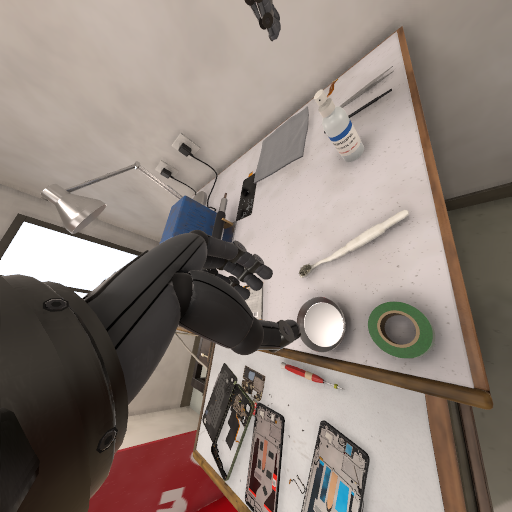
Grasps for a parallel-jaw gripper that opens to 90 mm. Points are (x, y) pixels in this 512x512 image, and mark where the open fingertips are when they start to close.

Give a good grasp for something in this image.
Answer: [[390, 363], [410, 296]]

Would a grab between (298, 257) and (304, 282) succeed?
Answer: No

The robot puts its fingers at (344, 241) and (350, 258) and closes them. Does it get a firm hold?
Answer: Yes

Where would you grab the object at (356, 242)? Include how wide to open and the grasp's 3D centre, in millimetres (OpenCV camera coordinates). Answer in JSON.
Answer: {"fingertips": [[342, 242], [350, 259]], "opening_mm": 35, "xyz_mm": [148, -9, 319]}

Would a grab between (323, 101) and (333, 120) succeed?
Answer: Yes

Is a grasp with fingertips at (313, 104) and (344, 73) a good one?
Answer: No

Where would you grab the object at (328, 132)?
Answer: [[313, 125], [345, 95]]

